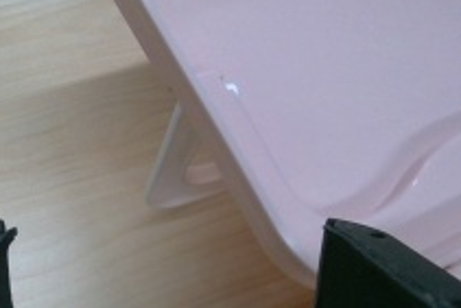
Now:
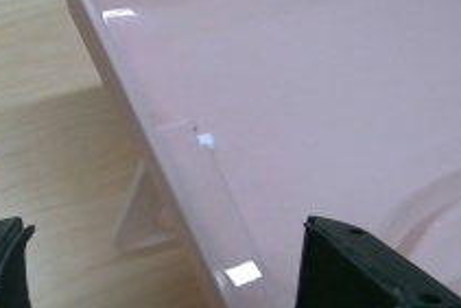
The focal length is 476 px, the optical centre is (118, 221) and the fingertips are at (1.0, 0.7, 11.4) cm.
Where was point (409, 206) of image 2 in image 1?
[410, 143]
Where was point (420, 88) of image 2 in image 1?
[416, 49]
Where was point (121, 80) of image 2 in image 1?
[163, 36]
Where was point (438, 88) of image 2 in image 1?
[432, 49]
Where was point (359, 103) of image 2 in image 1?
[362, 63]
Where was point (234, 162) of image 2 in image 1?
[258, 107]
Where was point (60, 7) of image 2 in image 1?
[84, 2]
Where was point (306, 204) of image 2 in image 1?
[322, 148]
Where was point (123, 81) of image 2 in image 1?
[165, 37]
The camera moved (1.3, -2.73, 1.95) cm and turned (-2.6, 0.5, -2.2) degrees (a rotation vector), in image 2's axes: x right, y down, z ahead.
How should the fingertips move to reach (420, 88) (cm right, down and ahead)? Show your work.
Match in image 1: (416, 49)
Lens distortion: small
Without the rotation = (416, 49) rotated by (2.6, -0.5, 2.2) degrees = (422, 37)
Shift in y = 37 - 88 = -51 px
Pixels from centre = 37 - 221 = -184 px
Depth = (focal length * move down - pixels from centre * move ahead) / shift = (476 * (-2.73) - (-184) * 1.95) / (-51) = (-1299.48 - (-358.8)) / (-51) = -940.68 / (-51) = 18.4 cm
Right of the camera ≈ 11.8 cm
Down from the camera ≈ -5.2 cm
Offset = (right, down, depth) - fingertips = (11.8, -5.2, 18.4) - (1.0, 0.7, 11.4) = (10.8, -5.9, 7.0) cm
Would the fingertips close on that exact spot? no
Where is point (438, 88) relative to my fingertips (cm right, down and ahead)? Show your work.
Match in image 1: (432, 49)
Lens distortion: small
Without the rotation = (432, 49) rotated by (2.6, -0.5, 2.2) degrees = (438, 38)
Shift in y = 38 - 88 = -50 px
Pixels from centre = 38 - 221 = -183 px
Depth = (focal length * move down - pixels from centre * move ahead) / shift = (476 * (-2.73) - (-183) * 1.95) / (-50) = (-1299.48 - (-356.85)) / (-50) = -942.63 / (-50) = 18.9 cm
Right of the camera = (x - centre x) * depth / focal length = (438 - 118) * 18.9 / 476 = 12.7 cm
Down from the camera = (y - centre y) * depth / focal length = (88 - 221) * 18.9 / 476 = -5.3 cm
Offset = (right, down, depth) - fingertips = (12.7, -5.3, 18.9) - (1.0, 0.7, 11.4) = (11.7, -6.0, 7.5) cm
Would the fingertips close on that exact spot? no
